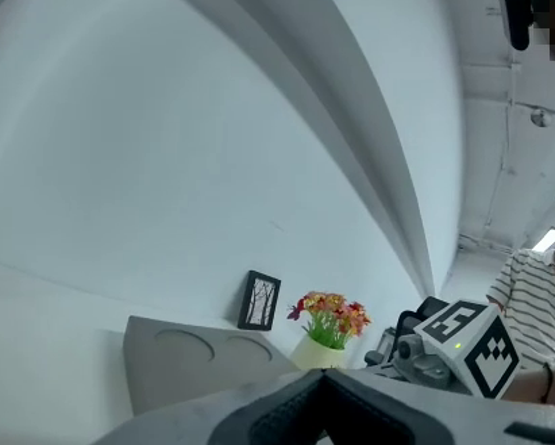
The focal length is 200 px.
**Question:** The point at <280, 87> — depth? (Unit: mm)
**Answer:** roughly 517 mm

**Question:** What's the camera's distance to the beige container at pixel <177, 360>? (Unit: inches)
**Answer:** roughly 7.7 in

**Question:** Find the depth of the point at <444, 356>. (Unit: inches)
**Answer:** roughly 3.7 in

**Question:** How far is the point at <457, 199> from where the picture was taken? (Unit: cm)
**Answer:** roughly 189.7 cm

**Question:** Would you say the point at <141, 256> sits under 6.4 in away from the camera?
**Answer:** no

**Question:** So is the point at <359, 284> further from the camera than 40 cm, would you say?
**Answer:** yes

